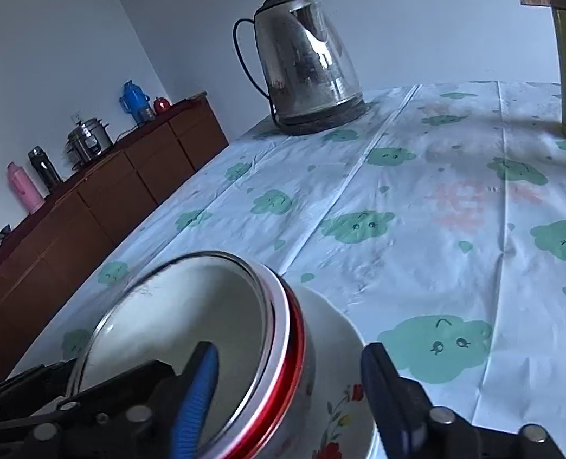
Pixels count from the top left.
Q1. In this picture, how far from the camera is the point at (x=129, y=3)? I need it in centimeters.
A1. Approximately 200 cm.

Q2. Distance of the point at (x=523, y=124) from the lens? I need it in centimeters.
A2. Roughly 34 cm from the viewpoint.

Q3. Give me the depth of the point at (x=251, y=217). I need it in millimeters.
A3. 369 mm.

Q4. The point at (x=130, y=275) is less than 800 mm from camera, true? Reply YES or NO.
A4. YES

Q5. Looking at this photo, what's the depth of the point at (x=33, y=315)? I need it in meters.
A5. Roughly 1.41 m.

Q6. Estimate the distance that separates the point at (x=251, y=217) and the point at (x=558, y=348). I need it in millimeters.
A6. About 315 mm apart.

